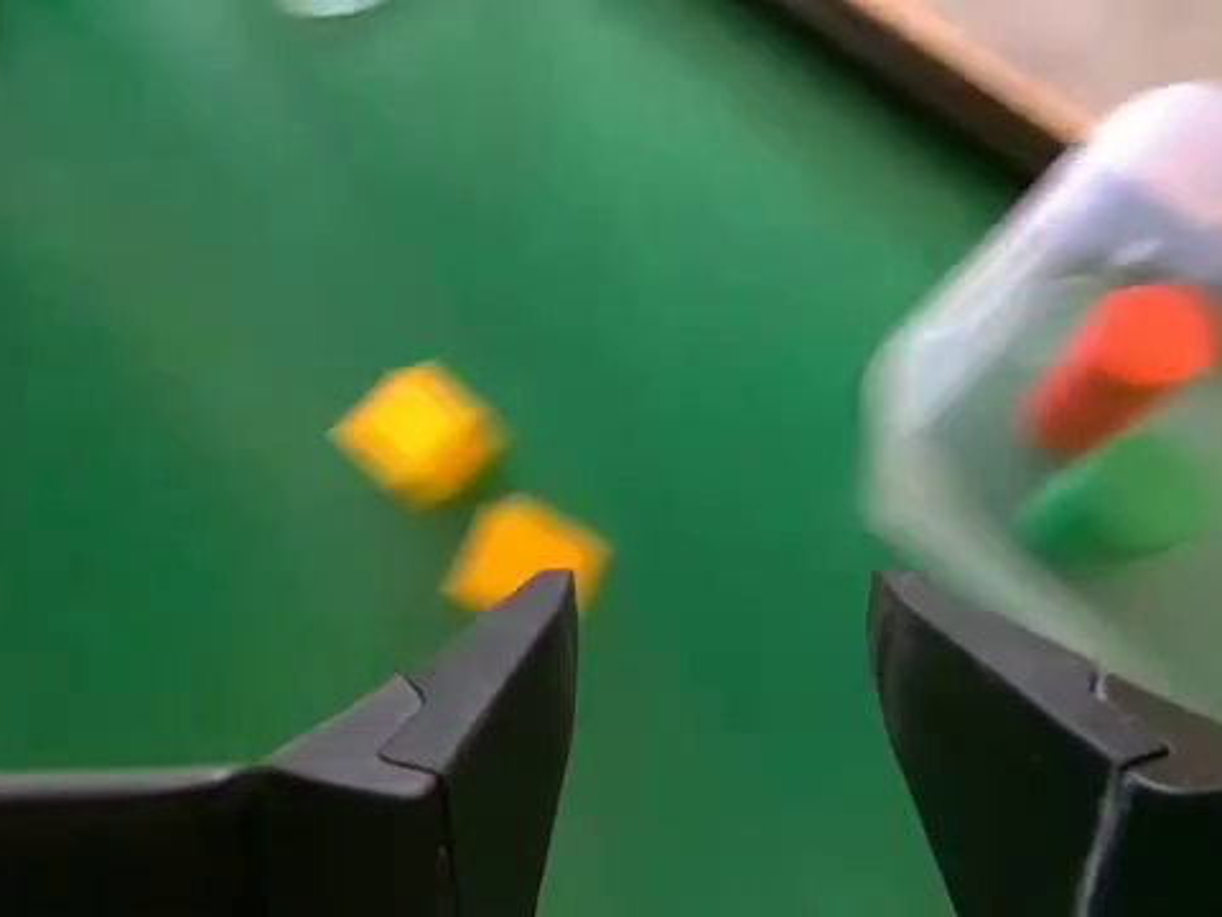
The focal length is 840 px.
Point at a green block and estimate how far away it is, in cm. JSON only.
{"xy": [1118, 500], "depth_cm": 25.1}
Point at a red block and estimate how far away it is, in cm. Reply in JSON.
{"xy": [1118, 357], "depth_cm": 21.6}
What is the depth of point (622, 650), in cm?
26.8
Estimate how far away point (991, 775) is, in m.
0.076
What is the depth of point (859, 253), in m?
0.308
